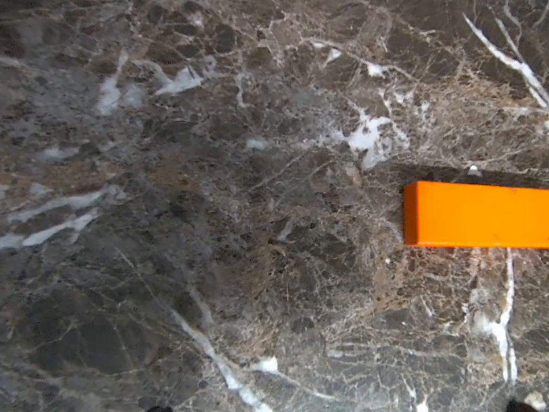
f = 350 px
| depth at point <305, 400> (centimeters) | 15.1 |
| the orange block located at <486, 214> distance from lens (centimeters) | 15.8 |
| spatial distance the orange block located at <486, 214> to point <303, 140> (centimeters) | 9.7 |
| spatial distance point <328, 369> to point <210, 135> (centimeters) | 11.3 |
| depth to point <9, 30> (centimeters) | 16.4 |
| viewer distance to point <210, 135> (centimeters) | 16.5 |
